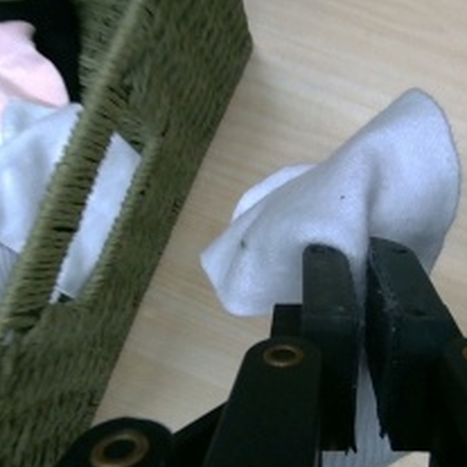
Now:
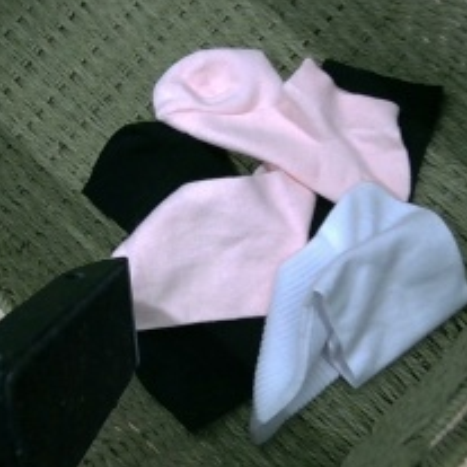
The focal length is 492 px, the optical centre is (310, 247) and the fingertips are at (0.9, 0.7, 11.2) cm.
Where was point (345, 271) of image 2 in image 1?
out of view
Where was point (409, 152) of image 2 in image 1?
[54, 62]
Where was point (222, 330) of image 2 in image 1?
out of view
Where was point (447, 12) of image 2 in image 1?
out of view
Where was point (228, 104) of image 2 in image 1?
out of view
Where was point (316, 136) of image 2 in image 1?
out of view
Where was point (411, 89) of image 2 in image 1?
[41, 4]
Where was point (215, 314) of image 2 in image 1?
out of view
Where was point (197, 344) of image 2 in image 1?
out of view
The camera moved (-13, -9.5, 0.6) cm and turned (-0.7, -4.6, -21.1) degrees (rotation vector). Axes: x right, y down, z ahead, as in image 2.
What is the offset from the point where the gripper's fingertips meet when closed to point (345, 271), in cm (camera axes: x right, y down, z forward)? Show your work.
Same point in image 1: out of view, so can't triangulate
Depth ≈ 23.0 cm
Right of the camera = (x - centre x) * depth / focal length = (345 - 310) * 23.0 / 492 = 1.6 cm
Down from the camera = (y - centre y) * depth / focal length = (271 - 247) * 23.0 / 492 = 1.1 cm
Offset = (right, down, depth) - fingertips = (1.6, 1.1, 23.0) - (0.9, 0.7, 11.2) = (0.7, 0.4, 11.8) cm
Between the fingers? no
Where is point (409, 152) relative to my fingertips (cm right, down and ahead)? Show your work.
Same point in image 1: (54, 62)
Lens distortion: small
Corrected for the turn = (54, 62) rotated by (0.7, 4.6, 21.1) degrees = (181, -10)
Parallax in x = 181 - 409 = -228 px
Pixels from centre = 181 - 310 = -129 px
Depth = (focal length * move right - pixels from centre * move ahead) / parallax = (492 * (-13) - (-129) * 0.6) / (-228) = (-6396 - (-77.4)) / (-228) = -6318.6 / (-228) = 27.7 cm
Right of the camera = (x - centre x) * depth / focal length = (409 - 310) * 27.7 / 492 = 5.6 cm
Down from the camera = (y - centre y) * depth / focal length = (152 - 247) * 27.7 / 492 = -5.3 cm
Offset = (right, down, depth) - fingertips = (5.6, -5.3, 27.7) - (0.9, 0.7, 11.2) = (4.7, -6.0, 16.5) cm
Between the fingers? no
